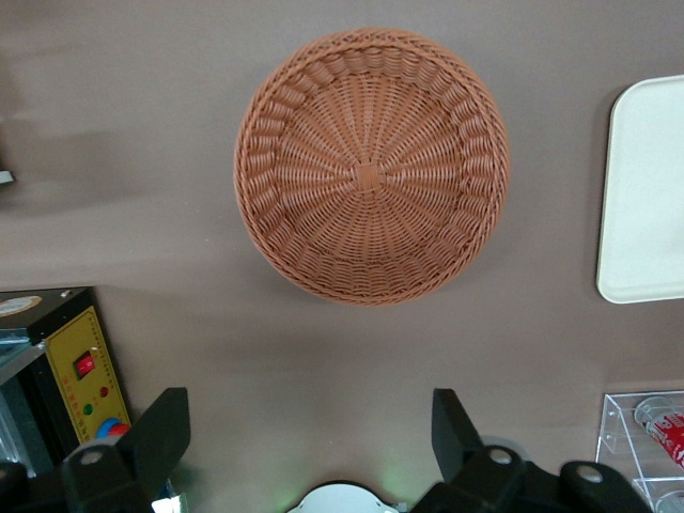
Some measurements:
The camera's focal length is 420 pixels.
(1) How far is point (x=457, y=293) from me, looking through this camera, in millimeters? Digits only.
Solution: 541
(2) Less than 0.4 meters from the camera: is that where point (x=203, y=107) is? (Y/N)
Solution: N
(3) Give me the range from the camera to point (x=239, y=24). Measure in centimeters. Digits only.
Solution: 44.4
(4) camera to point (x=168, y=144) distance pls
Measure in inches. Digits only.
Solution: 19.3
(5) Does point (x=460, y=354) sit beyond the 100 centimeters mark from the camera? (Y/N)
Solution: N
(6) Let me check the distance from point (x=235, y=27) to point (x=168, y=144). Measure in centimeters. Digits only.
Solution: 15.3
